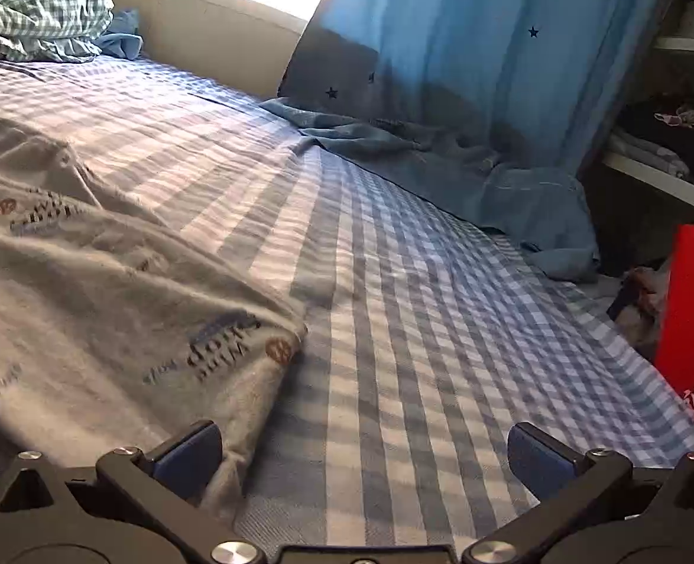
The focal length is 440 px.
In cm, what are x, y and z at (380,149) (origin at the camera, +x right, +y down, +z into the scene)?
(7.5, -30.7, 99.0)

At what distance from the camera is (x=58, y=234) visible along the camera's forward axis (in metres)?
0.191

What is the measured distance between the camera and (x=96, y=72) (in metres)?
0.684

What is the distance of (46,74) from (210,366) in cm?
69.8

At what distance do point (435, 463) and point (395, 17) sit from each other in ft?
4.255

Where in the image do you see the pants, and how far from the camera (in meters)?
(83, 291), 0.174 meters

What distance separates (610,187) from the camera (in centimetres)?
125.0

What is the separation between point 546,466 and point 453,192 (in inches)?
38.39

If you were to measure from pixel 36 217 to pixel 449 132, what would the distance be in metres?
1.237

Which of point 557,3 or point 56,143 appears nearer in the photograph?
point 56,143

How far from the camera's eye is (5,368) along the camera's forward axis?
5.36 inches

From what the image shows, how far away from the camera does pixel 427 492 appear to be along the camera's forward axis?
18.7 cm

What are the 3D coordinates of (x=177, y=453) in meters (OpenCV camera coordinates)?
(-0.042, 0.041, 0.096)

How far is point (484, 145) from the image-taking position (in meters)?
1.272

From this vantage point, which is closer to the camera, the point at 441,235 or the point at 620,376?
the point at 620,376

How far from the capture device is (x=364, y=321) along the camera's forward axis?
1.020ft

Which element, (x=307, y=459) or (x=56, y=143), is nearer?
(x=307, y=459)

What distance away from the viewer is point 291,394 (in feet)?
0.681

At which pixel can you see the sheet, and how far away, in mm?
(419,326), 349 mm
